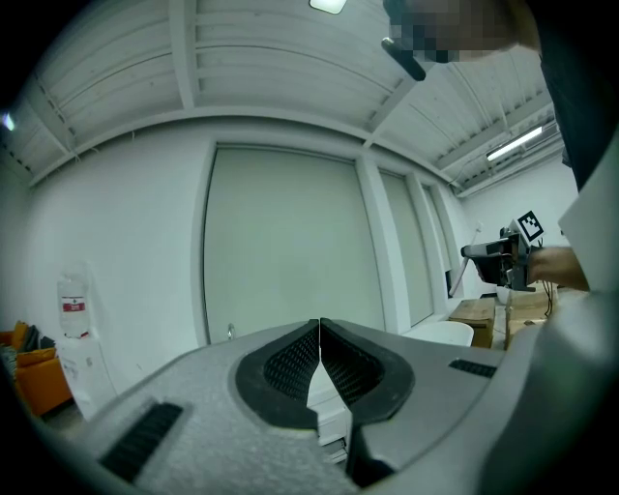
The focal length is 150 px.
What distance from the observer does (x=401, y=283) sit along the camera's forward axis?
4.303ft

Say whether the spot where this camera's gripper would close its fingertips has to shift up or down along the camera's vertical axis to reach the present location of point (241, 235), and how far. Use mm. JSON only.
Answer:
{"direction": "up", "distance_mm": 142}

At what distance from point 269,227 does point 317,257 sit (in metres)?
0.472

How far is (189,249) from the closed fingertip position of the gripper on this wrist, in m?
1.031

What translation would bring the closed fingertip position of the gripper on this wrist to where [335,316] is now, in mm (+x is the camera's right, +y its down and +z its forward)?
(192, 543, 1059)

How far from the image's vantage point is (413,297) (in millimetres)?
1534

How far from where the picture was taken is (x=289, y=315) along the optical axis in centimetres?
105.2

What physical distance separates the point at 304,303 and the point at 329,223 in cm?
73.6

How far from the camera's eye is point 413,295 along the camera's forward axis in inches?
60.58

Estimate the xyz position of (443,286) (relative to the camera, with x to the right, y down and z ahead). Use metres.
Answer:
(1.807, 0.547, 1.570)

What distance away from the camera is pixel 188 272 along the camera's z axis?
74.6cm

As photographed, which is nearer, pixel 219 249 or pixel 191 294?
pixel 191 294

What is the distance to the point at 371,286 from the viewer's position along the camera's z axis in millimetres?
1358

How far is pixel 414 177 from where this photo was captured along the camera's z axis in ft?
6.169

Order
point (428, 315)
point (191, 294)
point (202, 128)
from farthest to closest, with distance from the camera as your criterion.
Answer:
1. point (428, 315)
2. point (202, 128)
3. point (191, 294)

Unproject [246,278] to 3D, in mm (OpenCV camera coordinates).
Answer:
(-481, 236, 1009)

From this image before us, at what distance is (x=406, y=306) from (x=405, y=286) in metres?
0.210

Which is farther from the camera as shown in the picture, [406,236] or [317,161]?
[406,236]

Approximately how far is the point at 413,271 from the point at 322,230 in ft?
4.295

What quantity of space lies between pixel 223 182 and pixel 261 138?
0.575 m

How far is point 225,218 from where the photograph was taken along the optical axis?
3.441 ft

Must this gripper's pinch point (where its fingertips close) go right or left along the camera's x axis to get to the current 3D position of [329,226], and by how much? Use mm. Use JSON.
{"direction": "right", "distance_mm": 155}

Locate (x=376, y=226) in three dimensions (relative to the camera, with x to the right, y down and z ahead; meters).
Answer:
(0.674, -0.210, 1.435)

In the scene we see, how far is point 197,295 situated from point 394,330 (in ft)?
5.612

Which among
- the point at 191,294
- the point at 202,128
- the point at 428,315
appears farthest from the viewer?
the point at 428,315

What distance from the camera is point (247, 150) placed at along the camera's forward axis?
123.0 cm

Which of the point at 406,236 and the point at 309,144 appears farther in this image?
the point at 406,236
